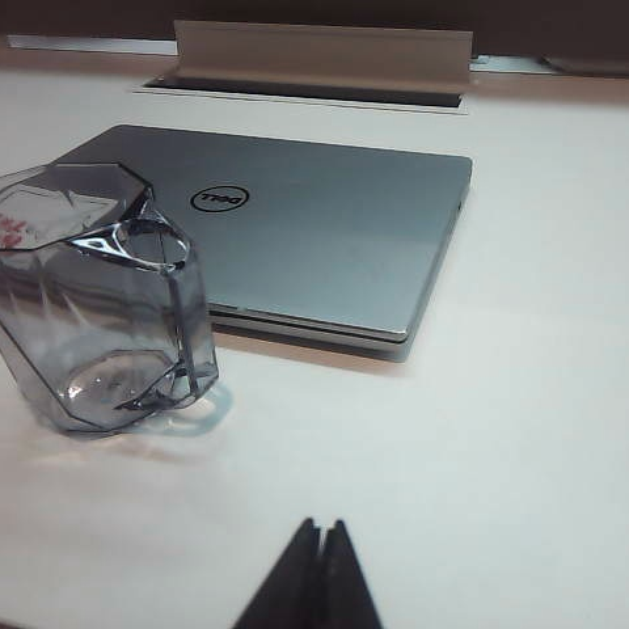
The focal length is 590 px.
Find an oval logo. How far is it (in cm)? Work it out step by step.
Pixel: (219, 199)
Endpoints: (190, 204), (248, 194)
Size in pixels = √((248 - 190)² + (204 - 194)²) = 59 px
True size ≈ 4.0 cm
Distance = focal length × true size / size in pixels = 590 × 4.0 / 59 = 40.0 cm
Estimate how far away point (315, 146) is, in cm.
48.8
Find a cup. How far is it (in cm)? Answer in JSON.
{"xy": [79, 308], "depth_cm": 22.7}
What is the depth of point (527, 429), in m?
0.271
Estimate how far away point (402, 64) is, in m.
0.689
